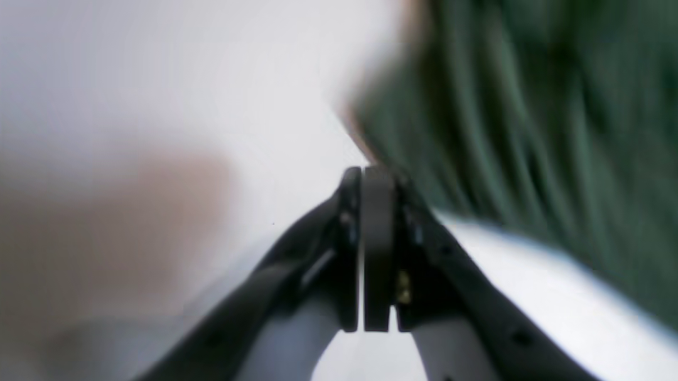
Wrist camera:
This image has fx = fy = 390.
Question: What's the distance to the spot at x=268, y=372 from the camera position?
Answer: 6.6cm

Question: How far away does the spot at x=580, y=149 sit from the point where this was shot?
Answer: 19.4cm

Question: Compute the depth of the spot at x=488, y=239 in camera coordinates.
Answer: 18.9cm

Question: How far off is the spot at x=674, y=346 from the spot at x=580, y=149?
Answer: 11.2cm

